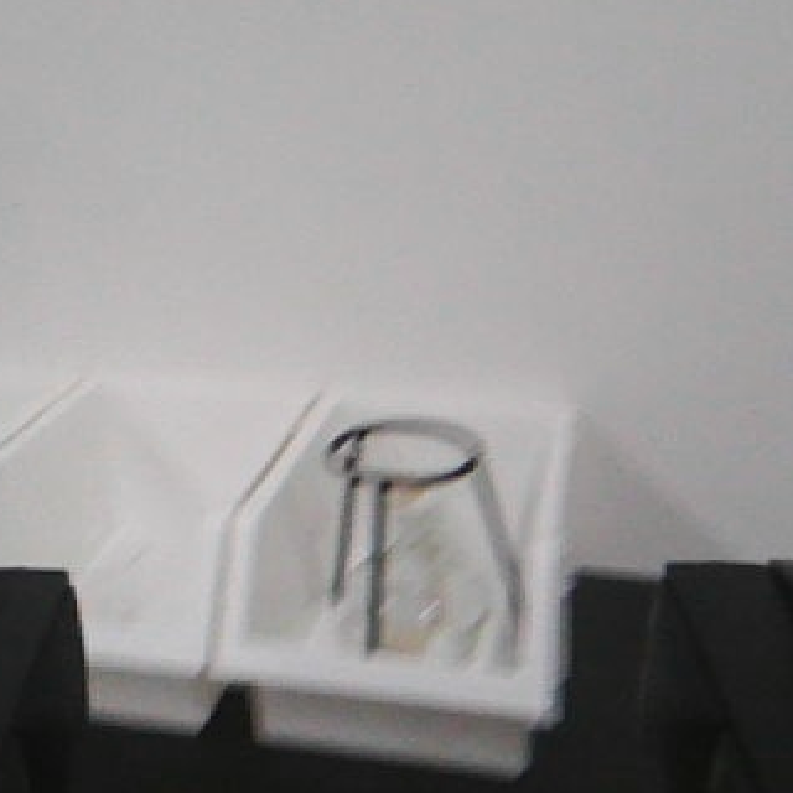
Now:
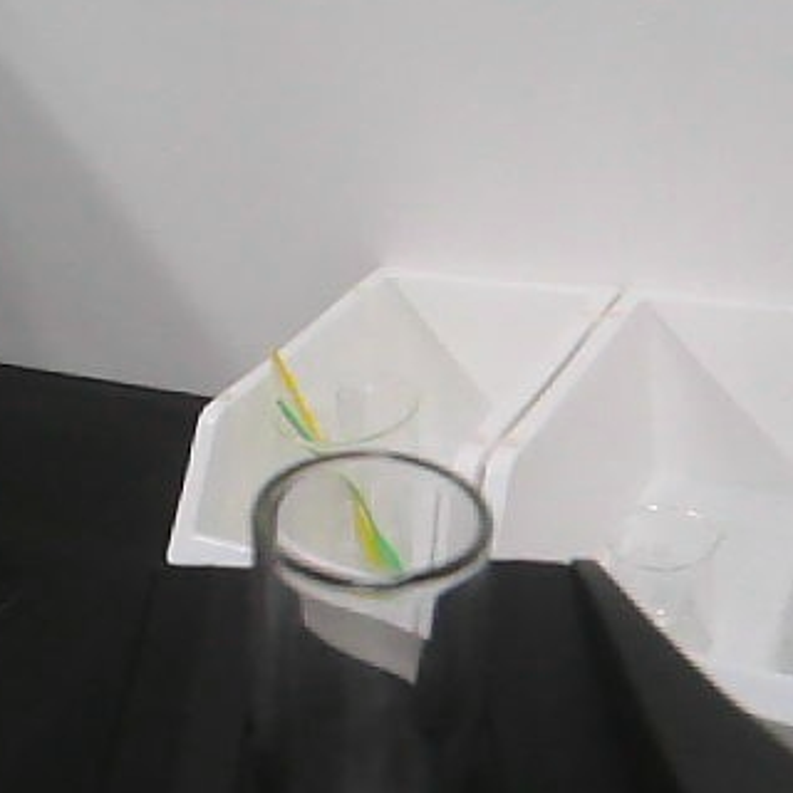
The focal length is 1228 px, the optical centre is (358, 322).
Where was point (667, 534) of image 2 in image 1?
[118, 573]
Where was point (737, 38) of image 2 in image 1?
[161, 164]
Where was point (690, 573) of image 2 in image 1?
[135, 604]
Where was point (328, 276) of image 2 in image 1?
out of view
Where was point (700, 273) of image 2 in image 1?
[145, 354]
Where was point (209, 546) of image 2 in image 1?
out of view
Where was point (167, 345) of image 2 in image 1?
out of view
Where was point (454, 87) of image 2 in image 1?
out of view
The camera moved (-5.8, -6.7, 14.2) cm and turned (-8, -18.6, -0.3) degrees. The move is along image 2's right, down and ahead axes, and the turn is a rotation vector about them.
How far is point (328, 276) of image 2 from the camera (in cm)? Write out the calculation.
Match in image 1: out of view, so can't triangulate
Depth by eye ≈ 79.7 cm
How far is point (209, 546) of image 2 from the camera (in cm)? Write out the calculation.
Match in image 1: out of view, so can't triangulate
Depth by eye ≈ 60.1 cm
